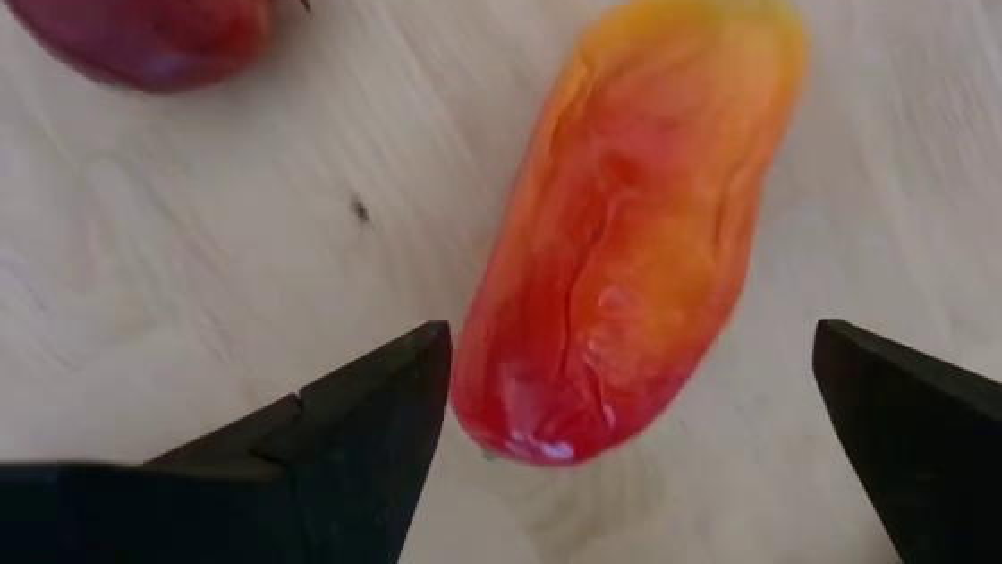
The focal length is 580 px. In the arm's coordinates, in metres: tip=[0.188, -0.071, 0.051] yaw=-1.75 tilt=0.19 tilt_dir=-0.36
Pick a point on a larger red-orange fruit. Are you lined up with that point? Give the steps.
Larger red-orange fruit: pixel (625, 224)
Going straight down, the gripper lands at: (620, 315)
Offset right in the image: about 0.002 m
Offset up in the image: about 0.020 m
Image right, in the arm's axes = (cos(yaw), sin(yaw)) = (cos(-1.75), sin(-1.75)) = (-0.178, -0.984)
Image up, in the arm's axes = (-sin(yaw), cos(yaw)) = (0.984, -0.178)
Move = offset right * image right + offset up * image up = 0.002 * (-0.178, -0.984) + 0.020 * (0.984, -0.178) = (0.019, -0.006) m
New position = tip + move = (0.188, -0.071) + (0.019, -0.006) = (0.207, -0.077) m
Length of the move = sqrt(0.019^2 + (-0.006)^2) = 0.01992 m
Lined up (within 0.02 m)? 0.01992 < 0.02, so yes
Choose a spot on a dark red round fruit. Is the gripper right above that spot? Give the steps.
Dark red round fruit: pixel (154, 0)
Going straight down, the gripper lands at: (620, 315)
Offset right in the image: about -0.094 m
Offset up in the image: about 0.065 m
Image right, in the arm's axes = (cos(yaw), sin(yaw)) = (cos(-1.75), sin(-1.75)) = (-0.178, -0.984)
Image up, in the arm's axes = (-sin(yaw), cos(yaw)) = (0.984, -0.178)
Move = offset right * image right + offset up * image up = -0.094 * (-0.178, -0.984) + 0.065 * (0.984, -0.178) = (0.081, 0.081) m
New position = tip + move = (0.188, -0.071) + (0.081, 0.081) = (0.269, 0.010) m
Length of the move = sqrt(0.081^2 + 0.081^2) = 0.115 m
Lined up (within 0.02 m)? 0.115 >= 0.02, so no
